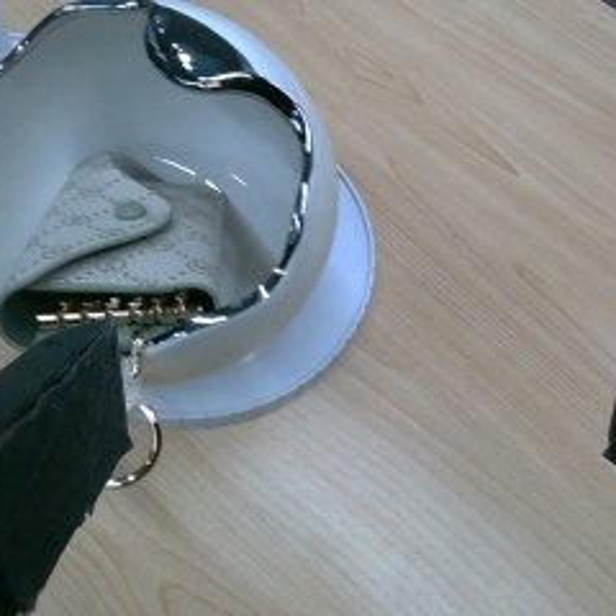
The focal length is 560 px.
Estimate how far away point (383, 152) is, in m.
0.32
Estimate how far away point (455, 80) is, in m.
0.35
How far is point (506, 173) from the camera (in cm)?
32.0
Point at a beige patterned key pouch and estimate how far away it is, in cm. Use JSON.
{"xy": [119, 263], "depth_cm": 17.1}
